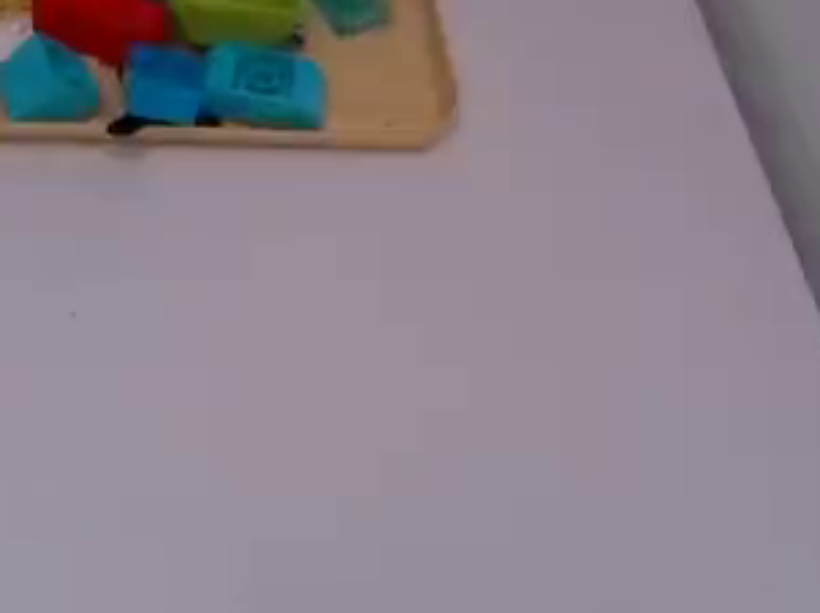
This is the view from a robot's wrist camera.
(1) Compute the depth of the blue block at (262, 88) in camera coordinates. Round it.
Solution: Looks like 0.50 metres.
